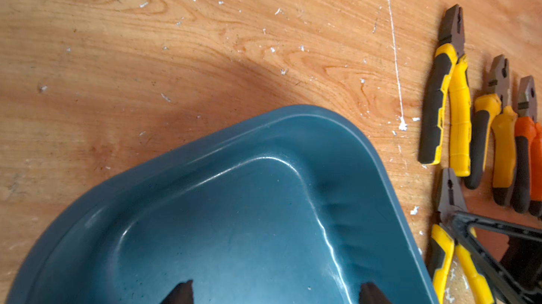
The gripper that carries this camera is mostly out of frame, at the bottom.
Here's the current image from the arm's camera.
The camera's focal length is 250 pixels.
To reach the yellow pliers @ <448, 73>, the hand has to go right.
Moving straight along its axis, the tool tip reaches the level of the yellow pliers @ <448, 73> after 0.195 m.
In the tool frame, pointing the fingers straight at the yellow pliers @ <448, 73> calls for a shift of 0.178 m to the right and 0.041 m up.
